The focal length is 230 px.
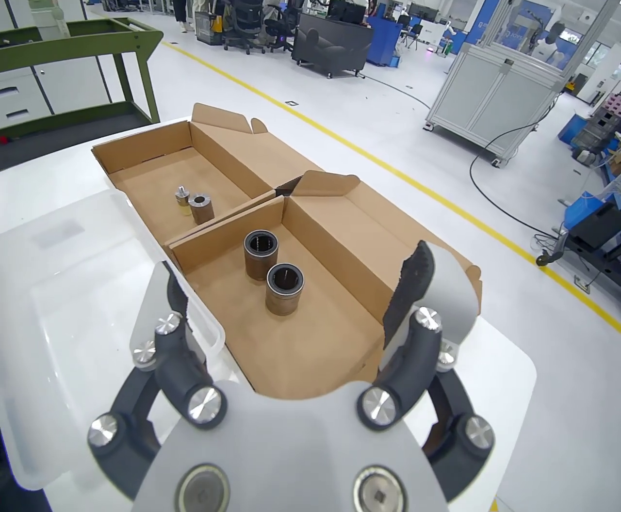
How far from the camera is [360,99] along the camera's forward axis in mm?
2902

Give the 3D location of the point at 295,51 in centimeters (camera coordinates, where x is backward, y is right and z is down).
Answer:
(-337.6, -15.3, -294.8)

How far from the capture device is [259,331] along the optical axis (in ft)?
1.12

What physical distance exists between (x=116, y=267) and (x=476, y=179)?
264.7 centimetres

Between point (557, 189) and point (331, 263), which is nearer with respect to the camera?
point (331, 263)

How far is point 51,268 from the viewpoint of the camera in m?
0.34

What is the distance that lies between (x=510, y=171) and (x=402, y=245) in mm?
2832

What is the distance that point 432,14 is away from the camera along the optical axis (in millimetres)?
6730

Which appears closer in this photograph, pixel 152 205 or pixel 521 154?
pixel 152 205

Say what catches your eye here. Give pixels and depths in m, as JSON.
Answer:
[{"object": "green metal cart", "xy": [122, 39], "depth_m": 0.643}, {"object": "small sleeve", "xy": [201, 208], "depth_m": 0.407}]

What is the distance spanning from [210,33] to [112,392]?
15.697 feet

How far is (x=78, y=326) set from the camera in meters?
0.31

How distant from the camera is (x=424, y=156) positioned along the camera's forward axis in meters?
2.18

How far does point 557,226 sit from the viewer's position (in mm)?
1861

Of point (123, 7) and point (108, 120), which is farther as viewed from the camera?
point (123, 7)

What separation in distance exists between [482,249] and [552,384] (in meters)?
0.81

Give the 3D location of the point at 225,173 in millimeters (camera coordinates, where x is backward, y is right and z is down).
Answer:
(-533, -185, -170)

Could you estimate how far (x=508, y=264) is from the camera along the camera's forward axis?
4.761 feet
